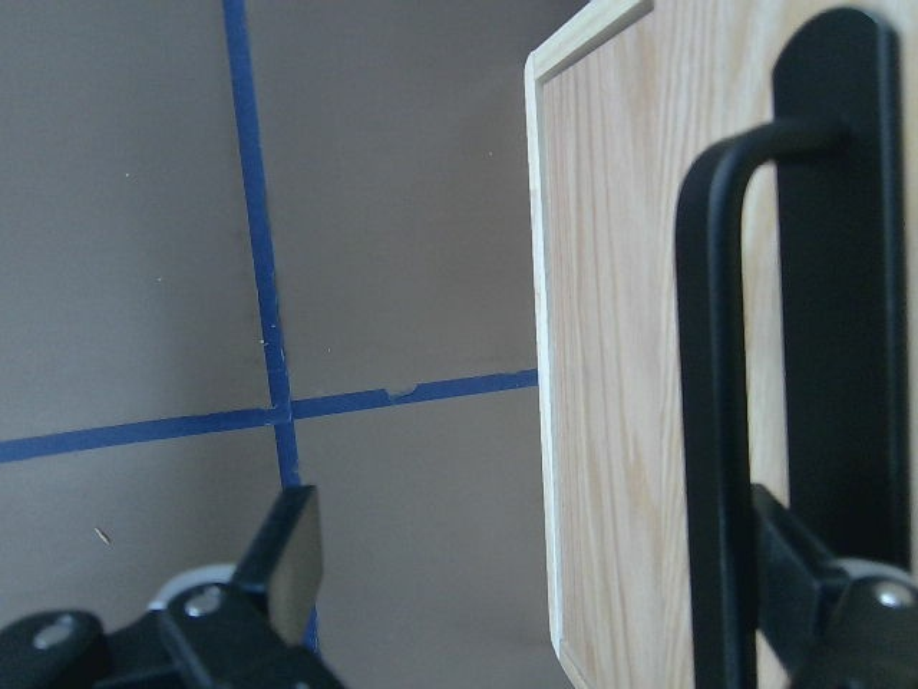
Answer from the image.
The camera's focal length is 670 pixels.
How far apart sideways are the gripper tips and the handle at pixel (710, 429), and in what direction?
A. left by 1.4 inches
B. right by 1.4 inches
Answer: B. right by 1.4 inches
